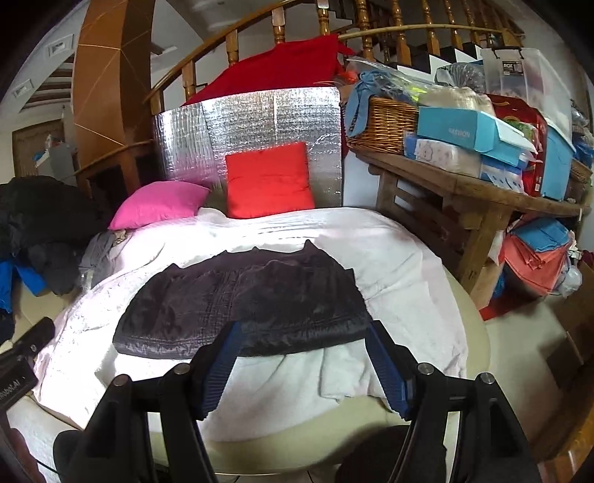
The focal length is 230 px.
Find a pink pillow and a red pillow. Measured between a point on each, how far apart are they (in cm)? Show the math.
Pink pillow: at (159, 200), depth ≈ 70.8 cm
Red pillow: at (267, 181), depth ≈ 100.2 cm
Difference in the image plane ≈ 39.2 cm
Depth difference = 100.2 − 70.8 = 29.4 cm
Total distance = √(difference in the image plane² + depth difference²) = √(39.2² + 29.4²) = 49.0 cm
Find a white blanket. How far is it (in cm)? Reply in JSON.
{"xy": [271, 395], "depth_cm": 31.1}
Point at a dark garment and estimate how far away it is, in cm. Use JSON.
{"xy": [297, 301], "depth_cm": 39.1}
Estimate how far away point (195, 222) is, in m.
0.781
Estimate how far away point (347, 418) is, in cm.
28.1
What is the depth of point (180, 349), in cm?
33.3
